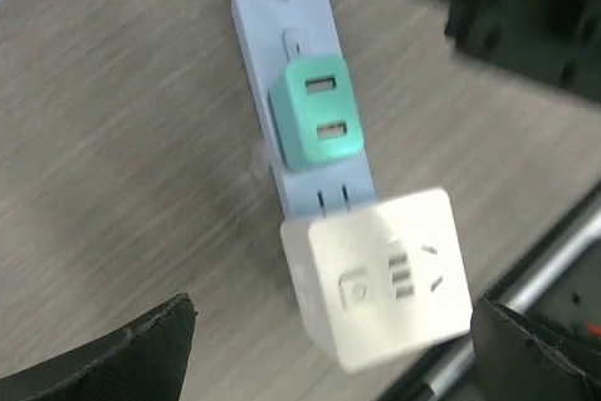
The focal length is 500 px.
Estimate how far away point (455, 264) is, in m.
0.20
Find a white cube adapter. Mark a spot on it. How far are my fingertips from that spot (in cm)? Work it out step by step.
Where the fingertips would meet: pixel (337, 312), depth ≈ 14.9 cm
White cube adapter: pixel (379, 277), depth ≈ 18.8 cm
Ahead = object depth - fingertip depth = 18.8 - 14.9 = 3.9 cm
Right of the fingertips ≈ 1.5 cm
Down from the fingertips ≈ -0.9 cm
Distance = √(ahead² + right² + down²) = √(3.9² + 1.5² + (-0.9)²) = 4.3 cm
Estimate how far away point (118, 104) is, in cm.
23.4
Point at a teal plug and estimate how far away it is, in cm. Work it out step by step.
Position in the image: (317, 122)
Edge pixels: (302, 56), (327, 164)
Apparent size = √((327 - 302)² + (164 - 56)²) = 111 px
Actual size ≈ 4.2 cm
Depth = focal length · actual size / apparent size = 500 · 4.2 / 111 = 18.9 cm
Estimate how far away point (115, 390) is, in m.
0.10
